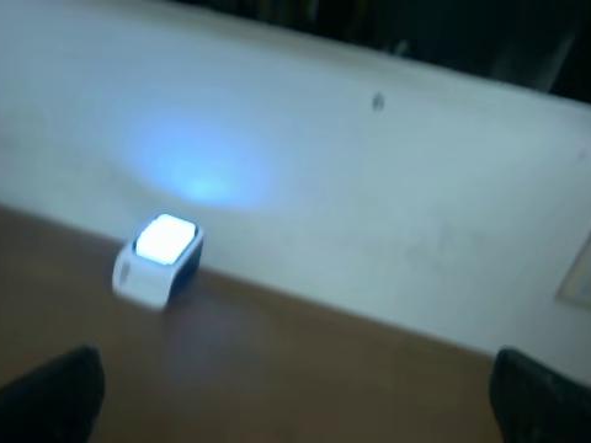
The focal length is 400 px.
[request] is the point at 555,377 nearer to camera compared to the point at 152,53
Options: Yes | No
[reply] Yes
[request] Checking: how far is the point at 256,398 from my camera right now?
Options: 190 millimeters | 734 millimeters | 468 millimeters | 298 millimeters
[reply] 468 millimeters
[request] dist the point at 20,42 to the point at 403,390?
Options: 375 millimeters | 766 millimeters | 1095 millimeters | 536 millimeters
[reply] 766 millimeters
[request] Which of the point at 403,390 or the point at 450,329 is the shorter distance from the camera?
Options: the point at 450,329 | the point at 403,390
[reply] the point at 403,390
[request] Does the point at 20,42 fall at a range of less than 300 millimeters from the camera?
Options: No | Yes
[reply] No
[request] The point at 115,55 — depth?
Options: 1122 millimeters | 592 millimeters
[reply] 592 millimeters
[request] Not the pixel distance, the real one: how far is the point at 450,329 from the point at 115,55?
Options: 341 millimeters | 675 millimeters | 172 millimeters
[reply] 675 millimeters
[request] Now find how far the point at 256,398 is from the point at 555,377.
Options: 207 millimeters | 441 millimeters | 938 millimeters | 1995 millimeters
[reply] 441 millimeters
